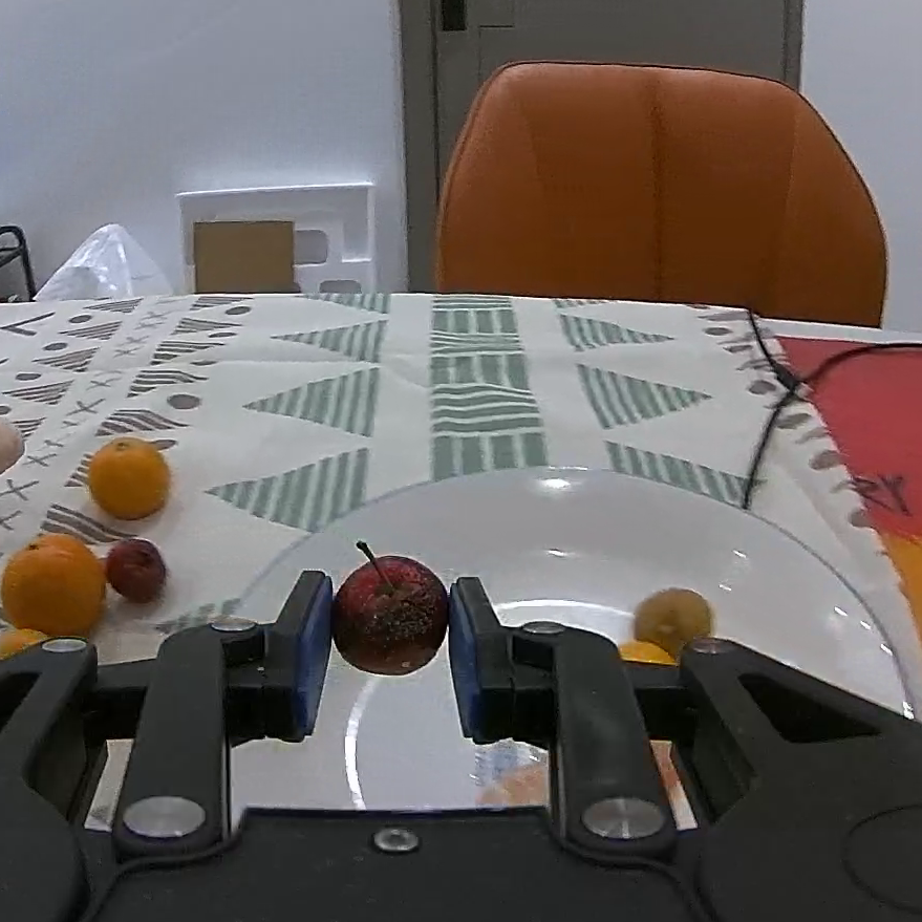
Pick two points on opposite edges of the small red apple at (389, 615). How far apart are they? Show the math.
Real size ≈ 2.1 cm
Edges: (371, 674), (408, 558)
Apparent size = √((408 - 371)² + (674 - 558)²) = 122 px
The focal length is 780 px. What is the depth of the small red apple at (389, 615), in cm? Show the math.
Distance = focal length · real size / apparent size = 780 · 2.1 / 122 = 13.4 cm
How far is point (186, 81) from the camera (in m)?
1.636
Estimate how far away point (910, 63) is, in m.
0.989
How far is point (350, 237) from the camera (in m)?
1.753
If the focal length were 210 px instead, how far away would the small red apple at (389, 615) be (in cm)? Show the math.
Distance = focal length · real size / apparent size = 210 · 2.1 / 122 = 3.6 cm
